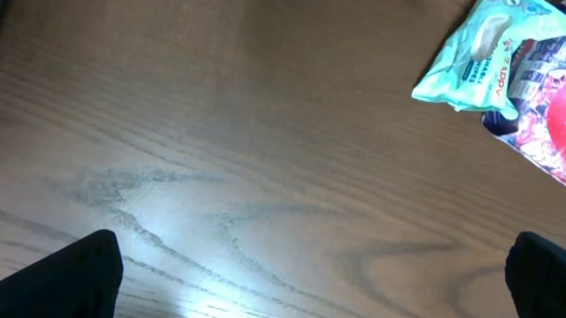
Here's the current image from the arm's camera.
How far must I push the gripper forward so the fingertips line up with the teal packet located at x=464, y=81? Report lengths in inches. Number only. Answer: 8.8
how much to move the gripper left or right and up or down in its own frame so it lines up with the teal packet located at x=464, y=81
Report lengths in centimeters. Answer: 11.8 to the right, 4.5 down
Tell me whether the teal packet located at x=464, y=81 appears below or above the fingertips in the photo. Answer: above
